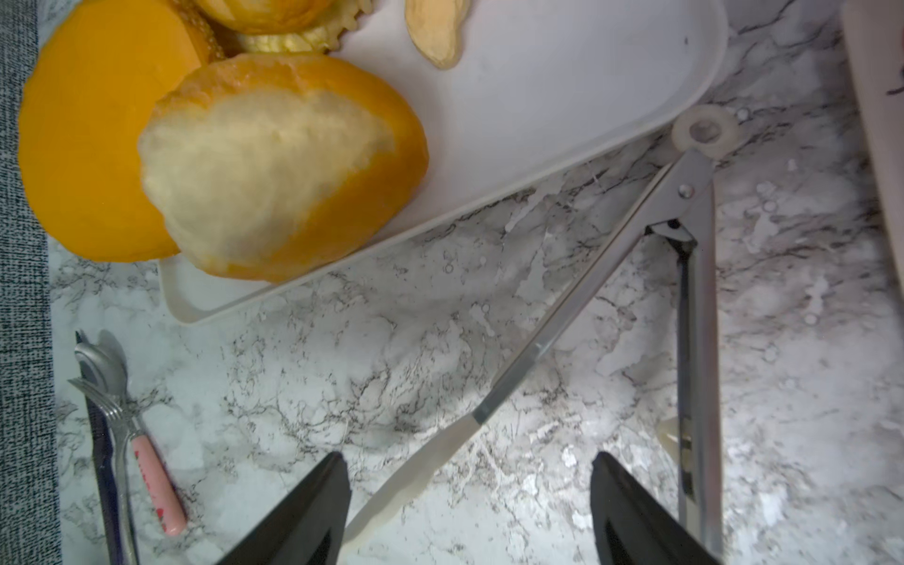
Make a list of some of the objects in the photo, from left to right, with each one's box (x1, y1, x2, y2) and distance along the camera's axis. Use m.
- pink handled fork: [69, 379, 186, 556]; 0.273 m
- metal spoon: [74, 341, 127, 400]; 0.270 m
- dark table knife: [75, 331, 123, 565]; 0.280 m
- orange pumpkin slice: [139, 54, 428, 282]; 0.128 m
- white tray: [160, 0, 727, 324]; 0.166 m
- yellow crinkle-cut slice: [236, 0, 373, 53]; 0.186 m

